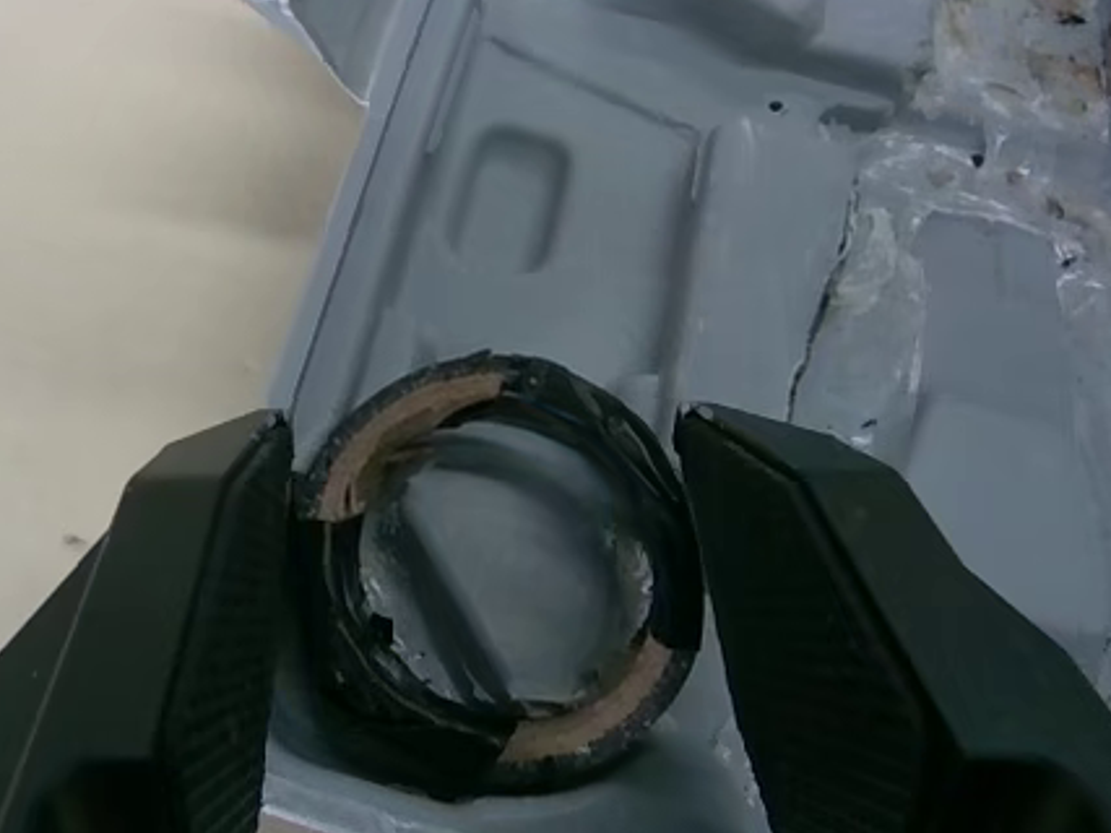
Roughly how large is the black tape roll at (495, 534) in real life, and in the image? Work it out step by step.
True size ≈ 4.8 cm
Edge pixels: (476, 355), (523, 793)
Size in pixels = √((523 − 476)² + (793 − 355)²) = 441 px
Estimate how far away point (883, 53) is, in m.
0.147
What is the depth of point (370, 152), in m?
0.127
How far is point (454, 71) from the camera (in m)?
0.141
